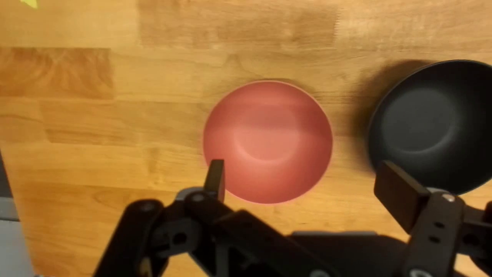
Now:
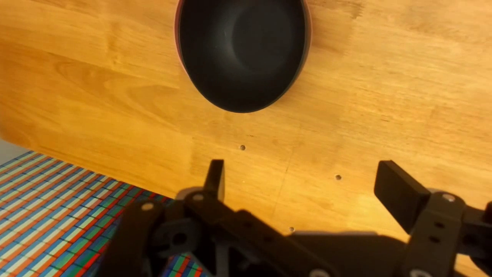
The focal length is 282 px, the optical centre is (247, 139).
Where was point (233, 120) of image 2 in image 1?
[282, 213]
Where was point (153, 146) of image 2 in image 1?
hidden
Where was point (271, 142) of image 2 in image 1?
[324, 225]
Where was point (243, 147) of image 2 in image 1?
hidden
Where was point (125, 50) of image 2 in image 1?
[165, 170]
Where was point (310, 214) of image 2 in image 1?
out of view
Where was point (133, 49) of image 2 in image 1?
[173, 168]
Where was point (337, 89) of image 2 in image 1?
hidden
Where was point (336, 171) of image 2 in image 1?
hidden
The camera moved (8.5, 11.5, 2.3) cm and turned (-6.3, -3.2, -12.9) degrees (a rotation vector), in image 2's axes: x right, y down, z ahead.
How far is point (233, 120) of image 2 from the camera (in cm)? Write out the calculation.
Same point in image 1: (282, 213)
Lens distortion: small
Corrected for the turn = (282, 213) rotated by (6.3, 3.2, 12.9) degrees = (283, 189)
Disparity in y = 189 - 120 = 69 px
Pixels from centre = 189 - 139 = 50 px
Depth = (focal length * move down - pixels from centre * move ahead) / disparity = (282 * 11.5 - 50 * 2.3) / 69 = (3243 - 115) / 69 = 3128 / 69 = 45.3 cm
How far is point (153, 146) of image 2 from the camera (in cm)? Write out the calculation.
Same point in image 1: hidden, so can't triangulate
Depth: about 51.8 cm
